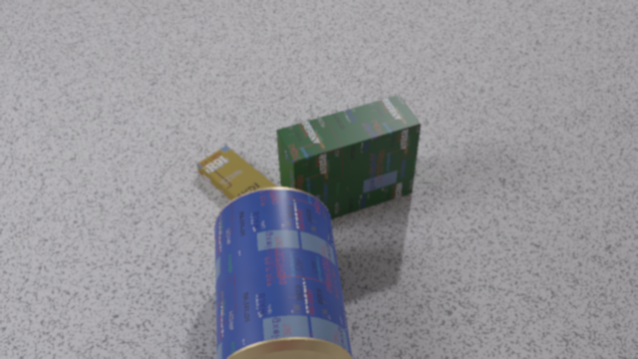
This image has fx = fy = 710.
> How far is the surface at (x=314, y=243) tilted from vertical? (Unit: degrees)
51
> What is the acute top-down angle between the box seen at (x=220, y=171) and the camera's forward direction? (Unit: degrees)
43
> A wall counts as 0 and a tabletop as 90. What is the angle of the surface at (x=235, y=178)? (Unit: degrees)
90
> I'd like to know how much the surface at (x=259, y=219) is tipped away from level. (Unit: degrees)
12
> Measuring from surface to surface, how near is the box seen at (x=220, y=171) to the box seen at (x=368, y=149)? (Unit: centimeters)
0.3
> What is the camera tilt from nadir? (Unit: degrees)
42
